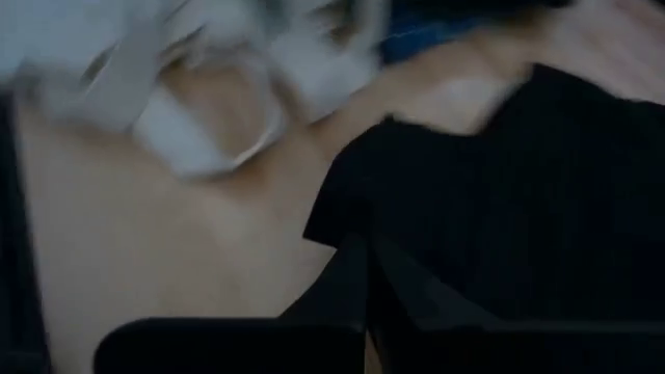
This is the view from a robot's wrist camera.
What's the z-distance of the surface at (117, 183) from the camera, in millimeters? Number only.
Answer:
237
What's nearer the camera in this picture, the surface at (442, 310) or the surface at (262, 151)?
Answer:
surface at (442, 310)
distance from camera to the surface at (626, 295), in millimeters? Number only.
Answer:
227
